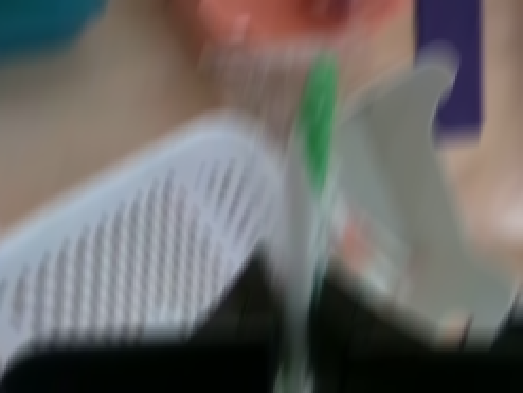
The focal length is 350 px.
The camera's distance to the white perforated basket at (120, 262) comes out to 19 centimetres.
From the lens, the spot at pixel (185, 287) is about 20 centimetres away.
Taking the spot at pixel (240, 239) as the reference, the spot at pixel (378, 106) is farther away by 5 centimetres.
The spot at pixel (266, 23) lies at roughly 23 centimetres from the camera.
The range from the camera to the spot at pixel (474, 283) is 28 centimetres.
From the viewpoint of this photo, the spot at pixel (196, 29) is 19 centimetres away.
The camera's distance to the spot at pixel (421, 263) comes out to 31 centimetres.
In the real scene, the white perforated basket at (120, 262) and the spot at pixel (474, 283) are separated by 26 centimetres, point to point.
